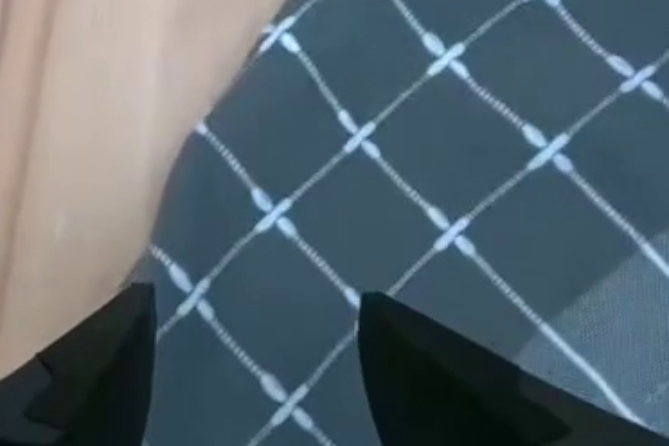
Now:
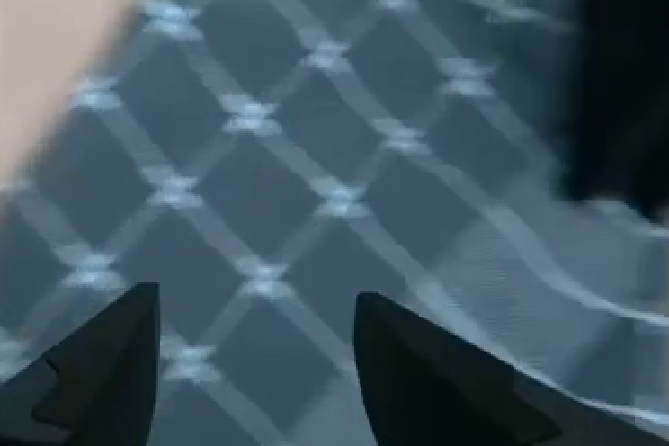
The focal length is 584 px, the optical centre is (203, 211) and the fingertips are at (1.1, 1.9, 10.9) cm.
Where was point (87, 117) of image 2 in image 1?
[267, 61]
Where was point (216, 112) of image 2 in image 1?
[421, 54]
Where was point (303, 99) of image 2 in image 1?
[504, 41]
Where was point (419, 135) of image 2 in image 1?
[649, 74]
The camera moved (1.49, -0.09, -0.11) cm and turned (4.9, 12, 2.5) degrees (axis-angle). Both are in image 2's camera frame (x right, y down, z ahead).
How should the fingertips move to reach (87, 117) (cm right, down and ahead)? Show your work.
In image 1: (267, 61)
Lens distortion: small
Without the rotation = (267, 61) rotated by (-4.9, -12, -2.5) degrees = (139, 113)
Disparity in x = 139 - 87 = 52 px
Pixels from centre = 139 - 203 = -64 px
Depth = (focal length · move right - pixels from centre · move ahead) / disparity = (584 · 1.49 - (-64) · (-0.11)) / 52 = (870.16 - 7.04) / 52 = 863.12 / 52 = 16.6 cm
Right of the camera = (x - centre x) · depth / focal length = (87 - 203) · 16.6 / 584 = -3.3 cm
Down from the camera = (y - centre y) · depth / focal length = (117 - 211) · 16.6 / 584 = -2.7 cm
Offset = (right, down, depth) - fingertips = (-3.3, -2.7, 16.6) - (1.1, 1.9, 10.9) = (-4.4, -4.6, 5.7) cm
Is that point where the fingertips would close? no
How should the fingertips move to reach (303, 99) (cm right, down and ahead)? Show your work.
In image 1: (504, 41)
Lens distortion: small
Without the rotation = (504, 41) rotated by (-4.9, -12, -2.5) degrees = (352, 96)
Disparity in x = 352 - 303 = 49 px
Pixels from centre = 352 - 203 = 149 px
Depth = (focal length · move right - pixels from centre · move ahead) / disparity = (584 · 1.49 - 149 · (-0.11)) / 49 = (870.16 - (-16.39)) / 49 = 886.55 / 49 = 18.1 cm
Right of the camera = (x - centre x) · depth / focal length = (303 - 203) · 18.1 / 584 = 3.1 cm
Down from the camera = (y - centre y) · depth / focal length = (99 - 211) · 18.1 / 584 = -3.5 cm
Offset = (right, down, depth) - fingertips = (3.1, -3.5, 18.1) - (1.1, 1.9, 10.9) = (2.0, -5.4, 7.2) cm
Is that point where the fingertips would close? no
